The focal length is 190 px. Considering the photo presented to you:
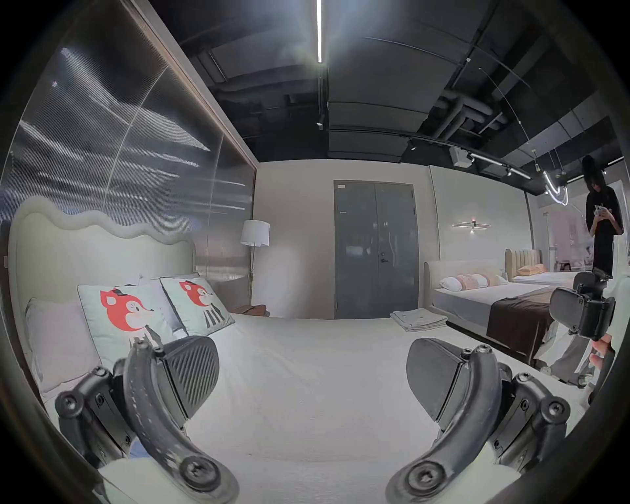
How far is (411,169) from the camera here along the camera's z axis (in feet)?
9.759

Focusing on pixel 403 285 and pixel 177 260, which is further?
pixel 403 285

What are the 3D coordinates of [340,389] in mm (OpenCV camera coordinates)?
(82, 449, 497)

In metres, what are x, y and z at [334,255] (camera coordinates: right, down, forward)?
(0.293, 0.063, 2.926)

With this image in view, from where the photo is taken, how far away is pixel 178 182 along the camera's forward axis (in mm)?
1258

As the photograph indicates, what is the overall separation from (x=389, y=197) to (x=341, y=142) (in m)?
1.221

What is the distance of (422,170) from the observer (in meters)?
2.963

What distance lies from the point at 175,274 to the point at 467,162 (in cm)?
496.0

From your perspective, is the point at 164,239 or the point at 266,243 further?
the point at 266,243

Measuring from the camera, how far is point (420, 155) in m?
3.005

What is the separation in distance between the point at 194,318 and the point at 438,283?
311.9cm

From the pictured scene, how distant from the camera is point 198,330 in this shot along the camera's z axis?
812 mm

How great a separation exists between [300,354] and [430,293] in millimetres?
2647

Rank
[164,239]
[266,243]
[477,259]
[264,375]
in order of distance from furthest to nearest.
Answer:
1. [477,259]
2. [266,243]
3. [164,239]
4. [264,375]

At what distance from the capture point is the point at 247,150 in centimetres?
255.0

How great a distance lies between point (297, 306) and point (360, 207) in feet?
6.259

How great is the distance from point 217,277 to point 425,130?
14.722ft

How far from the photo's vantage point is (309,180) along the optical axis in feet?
10.009

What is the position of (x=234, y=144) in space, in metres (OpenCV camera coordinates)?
(-1.154, -1.534, 2.225)

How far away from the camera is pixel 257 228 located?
2205mm

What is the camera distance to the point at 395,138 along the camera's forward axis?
2.344m

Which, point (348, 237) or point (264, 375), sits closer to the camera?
point (264, 375)

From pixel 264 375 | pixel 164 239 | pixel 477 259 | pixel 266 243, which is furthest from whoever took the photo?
pixel 477 259
